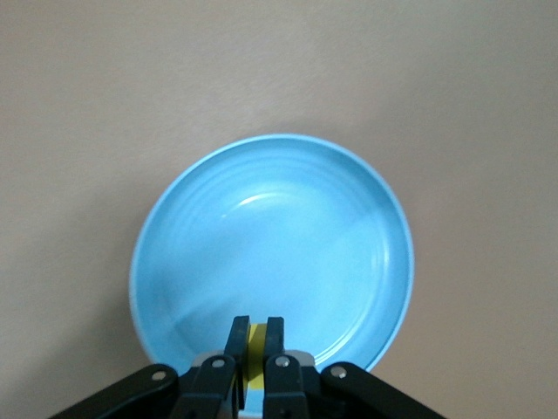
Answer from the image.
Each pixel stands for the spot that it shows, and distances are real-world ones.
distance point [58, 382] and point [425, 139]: 31.9 cm
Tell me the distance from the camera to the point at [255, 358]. 13.7 cm
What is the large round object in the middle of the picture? It is a light blue plate or shallow dish.
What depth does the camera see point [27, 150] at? 20.7 cm
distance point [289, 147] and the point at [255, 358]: 13.7 cm
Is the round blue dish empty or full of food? Empty of food
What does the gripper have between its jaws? It is holding a small yellow object.
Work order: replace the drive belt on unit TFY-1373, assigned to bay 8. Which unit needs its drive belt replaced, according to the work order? The unit that needs its drive belt replaced is TFY-1373.
